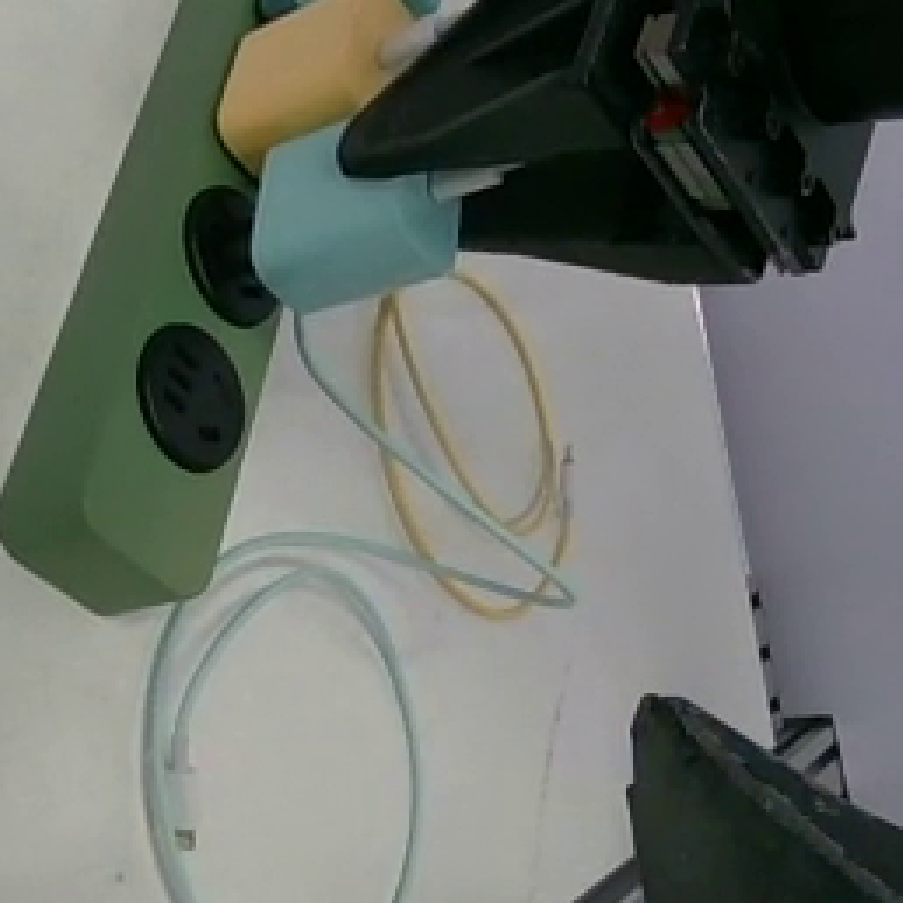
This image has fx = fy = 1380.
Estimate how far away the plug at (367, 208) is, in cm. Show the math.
Physical size ~ 4.7 cm
Edge pixels: (255, 237), (445, 189)
Size in pixels = sqrt((445 - 255)**2 + (237 - 189)**2) = 196 px
Depth = focal length * physical size / size in pixels = 1380 * 4.7 / 196 = 33.1 cm
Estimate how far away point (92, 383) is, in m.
0.32
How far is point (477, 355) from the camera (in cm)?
51.4
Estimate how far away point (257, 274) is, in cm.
35.8
